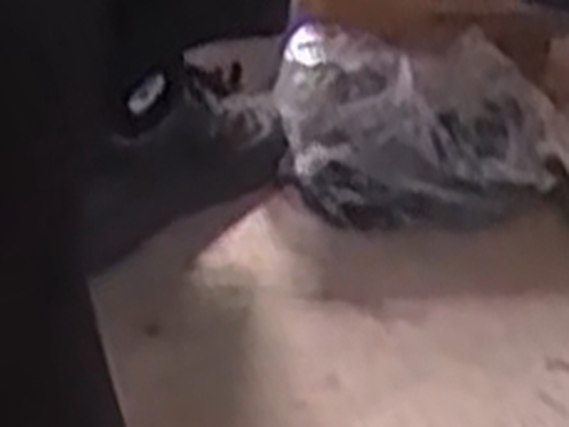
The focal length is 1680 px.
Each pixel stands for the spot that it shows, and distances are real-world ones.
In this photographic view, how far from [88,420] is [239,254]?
43.4 cm

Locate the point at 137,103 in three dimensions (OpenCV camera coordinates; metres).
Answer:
(-0.097, -0.074, 1.126)

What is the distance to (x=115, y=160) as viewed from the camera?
42.61 inches

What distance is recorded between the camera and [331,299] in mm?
1093

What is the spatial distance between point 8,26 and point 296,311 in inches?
19.77

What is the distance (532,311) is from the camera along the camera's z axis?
1114mm

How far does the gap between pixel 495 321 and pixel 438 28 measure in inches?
11.34

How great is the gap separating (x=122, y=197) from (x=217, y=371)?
0.438ft

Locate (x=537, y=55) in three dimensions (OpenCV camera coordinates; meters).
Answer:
(0.199, -0.124, 1.308)

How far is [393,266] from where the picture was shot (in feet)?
3.730

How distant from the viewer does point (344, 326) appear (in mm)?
1071

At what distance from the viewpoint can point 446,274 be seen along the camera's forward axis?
3.736 feet

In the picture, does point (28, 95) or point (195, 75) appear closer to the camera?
point (28, 95)

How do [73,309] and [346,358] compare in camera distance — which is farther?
[346,358]

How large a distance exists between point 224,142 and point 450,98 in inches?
7.10

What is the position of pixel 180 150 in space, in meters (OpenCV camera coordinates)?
(-0.070, -0.043, 1.145)

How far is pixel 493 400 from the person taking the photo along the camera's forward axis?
100.8cm

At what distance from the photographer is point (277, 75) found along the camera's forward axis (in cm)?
121.6

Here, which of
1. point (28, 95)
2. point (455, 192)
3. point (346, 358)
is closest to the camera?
point (28, 95)

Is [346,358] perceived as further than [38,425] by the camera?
Yes

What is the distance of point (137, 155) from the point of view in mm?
1108

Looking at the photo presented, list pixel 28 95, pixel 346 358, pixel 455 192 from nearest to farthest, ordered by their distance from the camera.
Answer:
1. pixel 28 95
2. pixel 346 358
3. pixel 455 192

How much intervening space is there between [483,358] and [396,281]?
96mm
